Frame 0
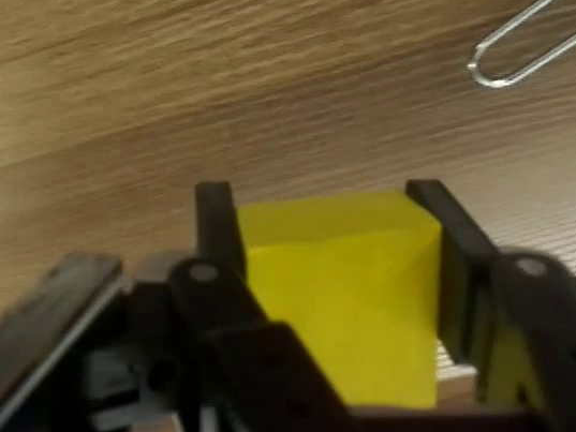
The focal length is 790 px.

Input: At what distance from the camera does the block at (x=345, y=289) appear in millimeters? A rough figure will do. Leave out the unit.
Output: 143
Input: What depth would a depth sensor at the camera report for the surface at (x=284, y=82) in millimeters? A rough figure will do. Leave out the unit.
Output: 323
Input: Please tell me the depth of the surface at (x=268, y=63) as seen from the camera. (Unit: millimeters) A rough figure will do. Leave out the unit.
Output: 319
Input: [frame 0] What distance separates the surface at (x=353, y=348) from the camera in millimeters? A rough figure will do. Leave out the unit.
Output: 147
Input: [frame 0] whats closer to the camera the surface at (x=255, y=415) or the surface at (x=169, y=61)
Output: surface at (x=255, y=415)
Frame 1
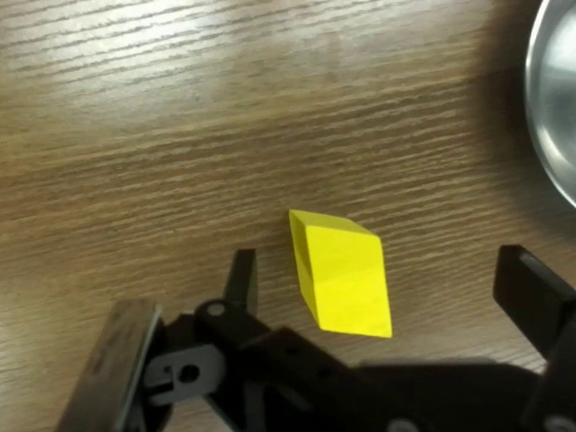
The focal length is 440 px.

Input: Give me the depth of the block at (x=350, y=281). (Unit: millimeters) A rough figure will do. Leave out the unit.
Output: 156
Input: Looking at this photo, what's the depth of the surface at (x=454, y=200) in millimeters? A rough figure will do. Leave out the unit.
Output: 199
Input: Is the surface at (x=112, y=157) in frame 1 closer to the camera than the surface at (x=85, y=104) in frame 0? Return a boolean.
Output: true
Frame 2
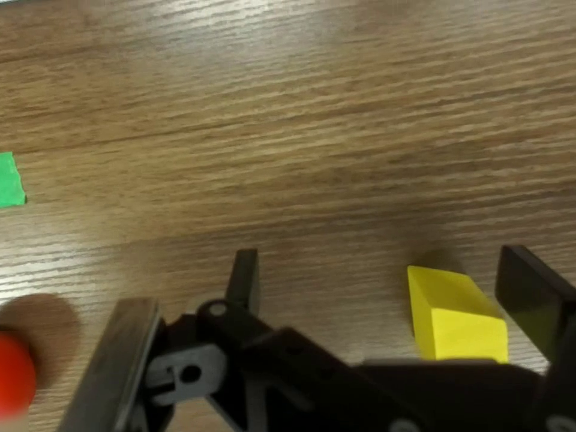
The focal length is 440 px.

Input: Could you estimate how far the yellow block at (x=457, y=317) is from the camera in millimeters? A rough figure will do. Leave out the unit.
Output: 160
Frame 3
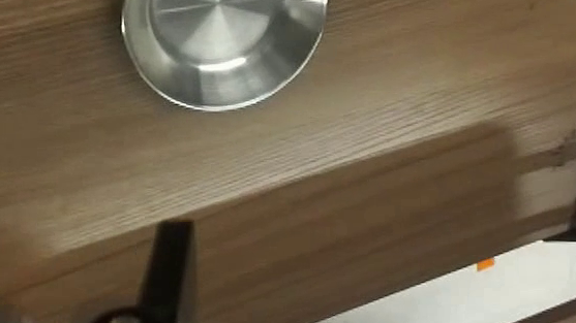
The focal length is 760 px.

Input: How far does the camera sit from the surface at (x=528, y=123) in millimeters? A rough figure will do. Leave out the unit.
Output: 634
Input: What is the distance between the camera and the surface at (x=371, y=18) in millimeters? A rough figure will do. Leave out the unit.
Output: 538
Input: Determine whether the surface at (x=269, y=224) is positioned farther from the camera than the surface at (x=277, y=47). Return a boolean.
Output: true
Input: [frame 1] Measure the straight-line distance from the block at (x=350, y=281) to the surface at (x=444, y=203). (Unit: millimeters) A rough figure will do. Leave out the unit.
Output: 72
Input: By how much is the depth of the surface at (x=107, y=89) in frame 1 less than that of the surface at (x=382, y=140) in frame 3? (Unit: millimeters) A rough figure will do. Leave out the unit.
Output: 417
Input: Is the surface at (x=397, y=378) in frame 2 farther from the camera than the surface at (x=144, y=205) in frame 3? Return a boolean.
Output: false
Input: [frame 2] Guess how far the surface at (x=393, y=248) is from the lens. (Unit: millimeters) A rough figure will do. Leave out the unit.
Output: 196
